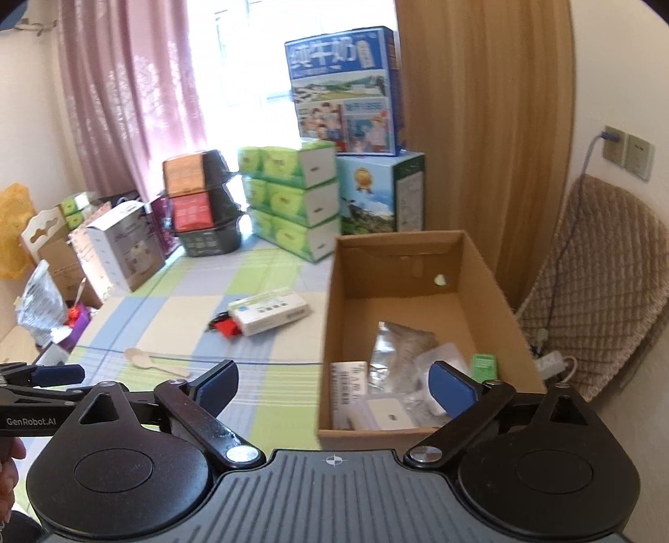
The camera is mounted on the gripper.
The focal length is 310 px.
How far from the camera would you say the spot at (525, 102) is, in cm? 57.0 cm.
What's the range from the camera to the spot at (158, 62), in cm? 110.6 cm.
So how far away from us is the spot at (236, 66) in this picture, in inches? 51.7 in.
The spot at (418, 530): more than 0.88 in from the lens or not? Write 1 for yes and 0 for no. 1
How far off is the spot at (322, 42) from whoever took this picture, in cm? 47.6 cm.
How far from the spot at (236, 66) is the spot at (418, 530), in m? 1.859 m.
